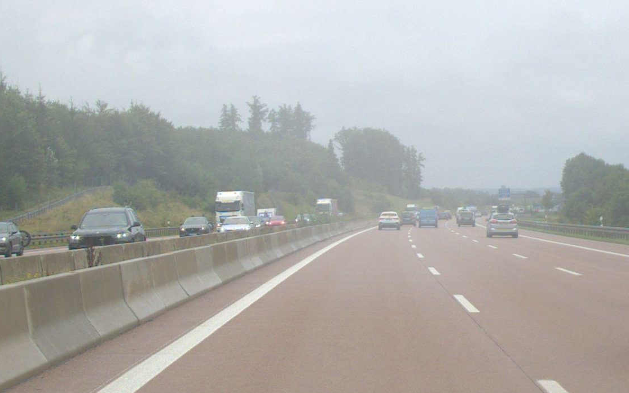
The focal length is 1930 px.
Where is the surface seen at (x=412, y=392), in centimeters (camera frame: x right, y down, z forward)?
(82, 162, 1606)

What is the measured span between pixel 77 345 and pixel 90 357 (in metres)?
0.19

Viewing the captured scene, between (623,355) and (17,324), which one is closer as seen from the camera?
(17,324)

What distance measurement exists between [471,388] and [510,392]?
38 cm

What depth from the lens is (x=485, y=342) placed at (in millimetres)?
21910

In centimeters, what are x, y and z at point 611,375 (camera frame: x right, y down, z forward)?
(275, 165, 1777)

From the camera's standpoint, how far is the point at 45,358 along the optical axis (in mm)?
17414

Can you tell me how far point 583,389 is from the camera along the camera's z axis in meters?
16.2

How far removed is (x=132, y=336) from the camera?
2260 cm

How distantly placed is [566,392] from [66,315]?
566cm

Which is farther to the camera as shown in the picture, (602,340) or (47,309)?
(602,340)

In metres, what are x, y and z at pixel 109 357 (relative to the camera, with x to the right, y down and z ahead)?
(-2.05, 1.60, 19.40)

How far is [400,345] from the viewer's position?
70.4 feet

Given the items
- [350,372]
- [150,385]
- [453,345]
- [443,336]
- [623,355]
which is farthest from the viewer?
[443,336]

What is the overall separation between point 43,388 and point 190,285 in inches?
582

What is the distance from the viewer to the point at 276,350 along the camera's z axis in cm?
2029

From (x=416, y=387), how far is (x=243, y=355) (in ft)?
11.6

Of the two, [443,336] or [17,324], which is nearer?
[17,324]

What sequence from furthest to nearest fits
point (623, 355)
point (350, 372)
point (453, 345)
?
point (453, 345), point (623, 355), point (350, 372)

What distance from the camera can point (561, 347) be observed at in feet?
69.9

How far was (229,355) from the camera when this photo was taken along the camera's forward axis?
19597mm

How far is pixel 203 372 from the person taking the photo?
1778 centimetres

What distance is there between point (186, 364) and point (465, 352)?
326 cm
